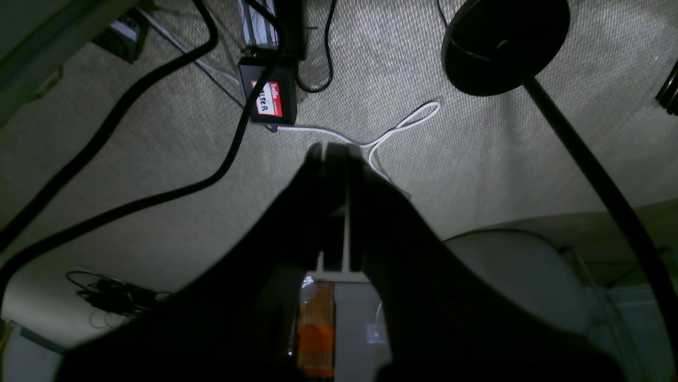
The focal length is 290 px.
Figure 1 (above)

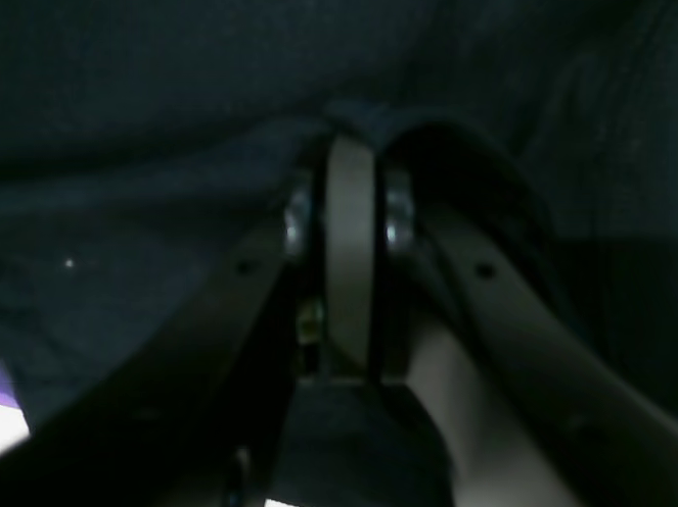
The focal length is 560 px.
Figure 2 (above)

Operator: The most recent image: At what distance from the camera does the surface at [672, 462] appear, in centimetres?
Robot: 5.4 centimetres
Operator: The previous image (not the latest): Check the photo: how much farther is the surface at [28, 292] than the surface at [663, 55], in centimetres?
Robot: 112.3 centimetres
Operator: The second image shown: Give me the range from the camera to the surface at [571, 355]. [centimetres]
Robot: 6.8 centimetres
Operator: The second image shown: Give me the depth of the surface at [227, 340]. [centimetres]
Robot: 7.2 centimetres
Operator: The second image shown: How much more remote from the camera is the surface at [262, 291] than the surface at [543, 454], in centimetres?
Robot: 2.6 centimetres
